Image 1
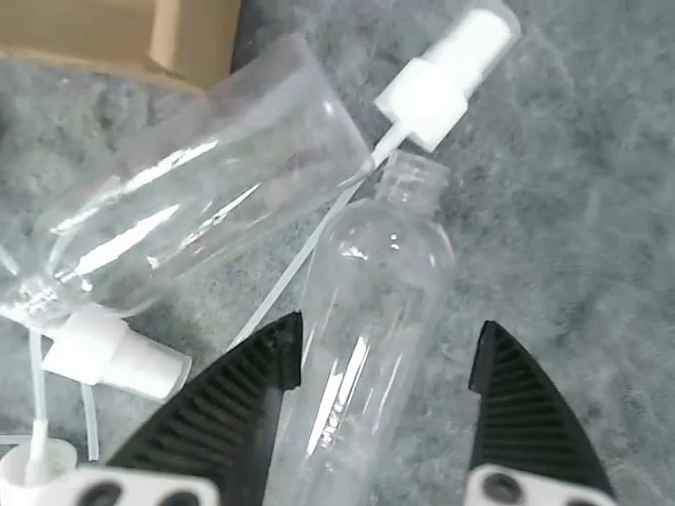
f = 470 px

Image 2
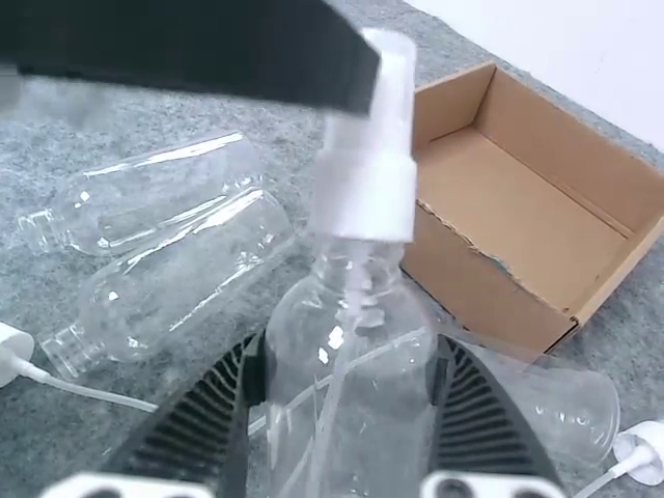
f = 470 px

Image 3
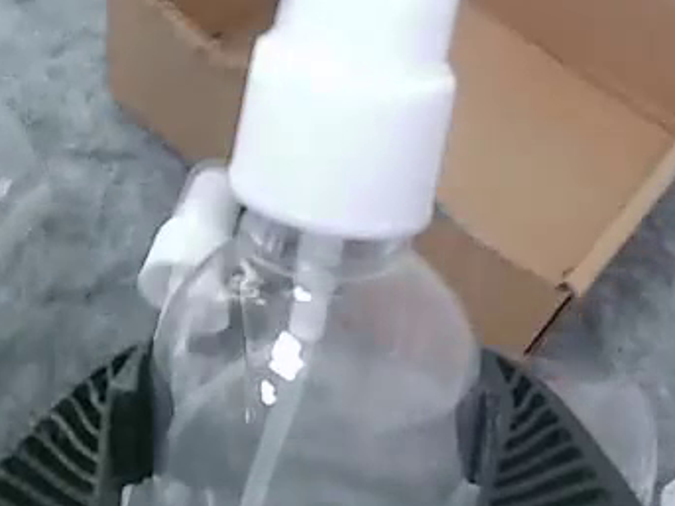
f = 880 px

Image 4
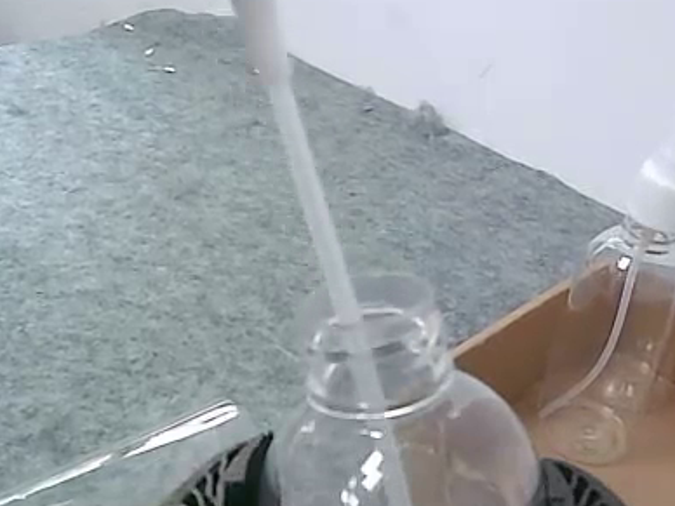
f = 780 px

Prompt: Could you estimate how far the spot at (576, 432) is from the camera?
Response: 32.2 cm

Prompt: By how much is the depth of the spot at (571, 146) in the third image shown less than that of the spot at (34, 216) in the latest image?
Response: 12.0 cm

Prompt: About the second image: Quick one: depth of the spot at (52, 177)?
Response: 26.8 cm

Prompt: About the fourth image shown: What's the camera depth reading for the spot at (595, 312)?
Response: 29.3 cm

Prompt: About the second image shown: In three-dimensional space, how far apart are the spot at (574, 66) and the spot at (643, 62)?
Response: 5.7 cm

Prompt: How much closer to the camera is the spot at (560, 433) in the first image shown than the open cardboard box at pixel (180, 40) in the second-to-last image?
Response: 15.8 cm

